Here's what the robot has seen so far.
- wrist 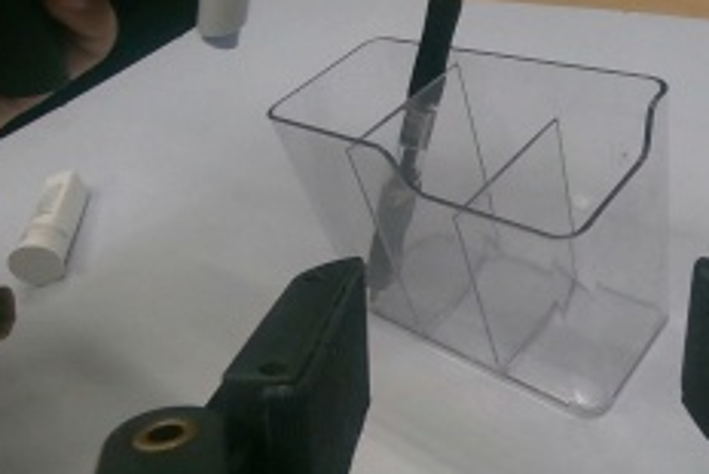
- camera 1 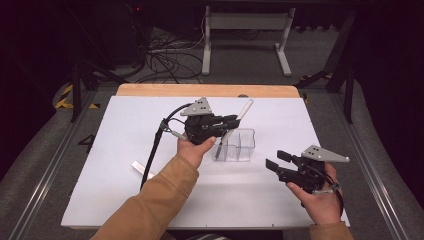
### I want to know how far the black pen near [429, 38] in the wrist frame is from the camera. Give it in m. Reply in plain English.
The depth is 0.237 m.

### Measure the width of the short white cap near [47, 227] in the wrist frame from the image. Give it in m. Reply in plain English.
Just about 0.028 m.

